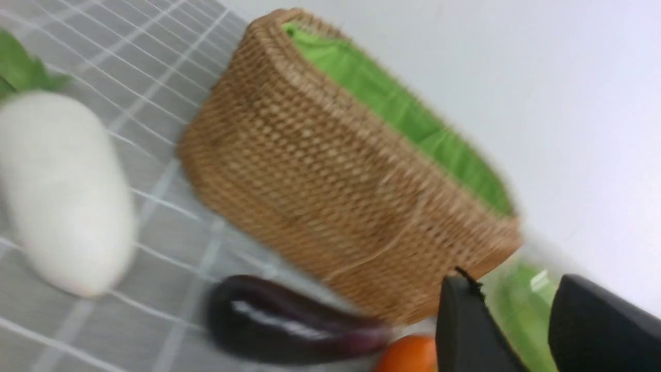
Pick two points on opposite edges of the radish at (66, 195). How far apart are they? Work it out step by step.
Real size ≈ 12.4 cm
Opposite edges: (27, 93), (104, 292)
Size in the image = √((104 − 27)² + (292 − 93)²) = 213 px
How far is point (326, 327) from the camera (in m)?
0.291
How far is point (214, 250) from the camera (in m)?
0.332
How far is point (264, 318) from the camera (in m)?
0.262
